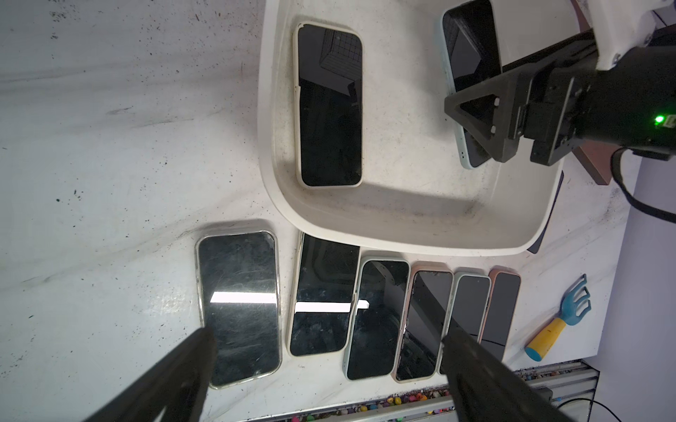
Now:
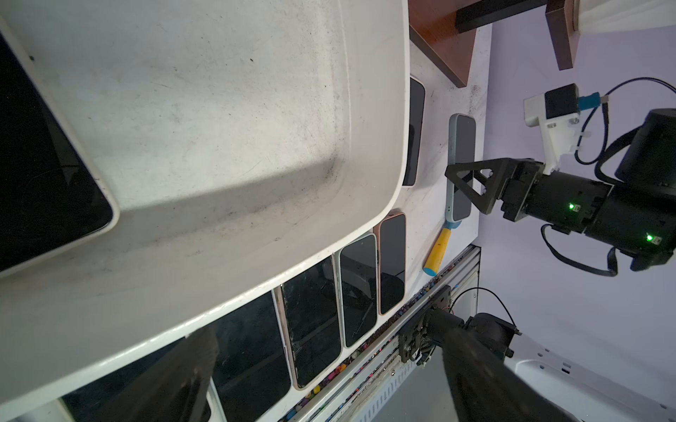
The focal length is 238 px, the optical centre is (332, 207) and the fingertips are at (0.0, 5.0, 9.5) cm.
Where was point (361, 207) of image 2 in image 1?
[497, 238]
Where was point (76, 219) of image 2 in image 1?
[346, 175]
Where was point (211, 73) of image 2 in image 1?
[423, 121]
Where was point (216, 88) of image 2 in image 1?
[422, 130]
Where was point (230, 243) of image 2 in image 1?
[402, 225]
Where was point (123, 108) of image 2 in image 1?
[380, 128]
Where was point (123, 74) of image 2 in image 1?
[387, 111]
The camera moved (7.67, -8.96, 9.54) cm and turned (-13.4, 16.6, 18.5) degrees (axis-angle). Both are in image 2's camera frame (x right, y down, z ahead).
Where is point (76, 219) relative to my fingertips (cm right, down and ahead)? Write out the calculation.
Same point in image 1: (346, 175)
Lens distortion: small
With the camera's turn undone = (346, 175) rotated by (13.4, -16.6, -18.5) degrees = (254, 123)
Disparity in x = 254 - 76 = 178 px
Pixels from centre = 254 - 332 = -78 px
Depth = (focal length × move right - pixels from centre × move ahead) / disparity = (238 × 7.67 - (-78) × 9.54) / 178 = (1825.46 - (-744.12)) / 178 = 2569.58 / 178 = 14.4 cm
Right of the camera = (x - centre x) × depth / focal length = (76 - 332) × 14.4 / 238 = -15.5 cm
Down from the camera = (y - centre y) × depth / focal length = (219 - 207) × 14.4 / 238 = 0.7 cm
From the fingertips = (right, down, depth) - fingertips = (-15.5, 0.7, 14.4) - (0.0, 5.0, 9.5) = (-15.5, -4.3, 4.9) cm
If I closed now, would that point be between the fingertips? no
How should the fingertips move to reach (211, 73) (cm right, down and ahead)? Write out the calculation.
Same point in image 1: (423, 121)
Lens distortion: small
With the camera's turn undone = (423, 121) rotated by (13.4, -16.6, -18.5) degrees = (315, 42)
Disparity in x = 315 - 211 = 104 px
Pixels from centre = 315 - 332 = -17 px
Depth = (focal length × move right - pixels from centre × move ahead) / disparity = (238 × 7.67 - (-17) × 9.54) / 104 = (1825.46 - (-162.18)) / 104 = 1987.64 / 104 = 19.1 cm
Right of the camera ≈ -9.8 cm
Down from the camera ≈ -10.1 cm
From the fingertips = (right, down, depth) - fingertips = (-9.8, -10.1, 19.1) - (0.0, 5.0, 9.5) = (-9.8, -15.1, 9.6) cm
If I closed now, would that point be between the fingertips? no
